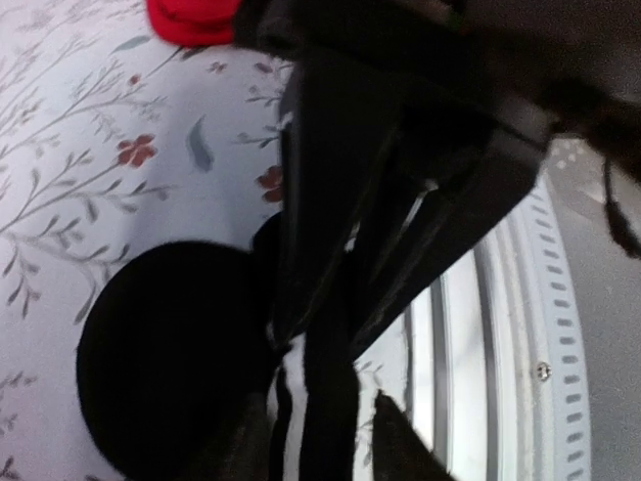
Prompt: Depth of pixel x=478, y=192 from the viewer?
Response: 7.5 cm

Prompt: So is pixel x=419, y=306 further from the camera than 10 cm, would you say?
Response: yes

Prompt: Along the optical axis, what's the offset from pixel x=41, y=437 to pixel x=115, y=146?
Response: 5.3 cm

